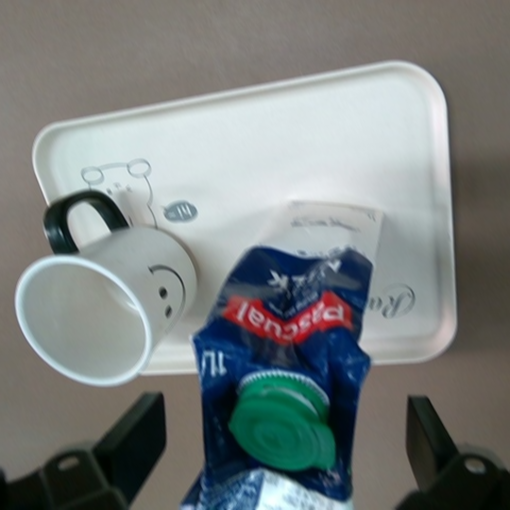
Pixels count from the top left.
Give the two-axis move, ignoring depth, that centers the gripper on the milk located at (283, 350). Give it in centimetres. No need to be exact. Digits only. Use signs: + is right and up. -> [0, 3]
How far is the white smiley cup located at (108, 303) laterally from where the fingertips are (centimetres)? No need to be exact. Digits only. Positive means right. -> -16
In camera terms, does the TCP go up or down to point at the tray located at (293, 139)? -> up
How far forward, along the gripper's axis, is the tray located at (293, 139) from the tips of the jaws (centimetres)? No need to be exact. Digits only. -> 14
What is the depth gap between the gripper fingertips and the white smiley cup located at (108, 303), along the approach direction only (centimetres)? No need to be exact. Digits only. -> 18
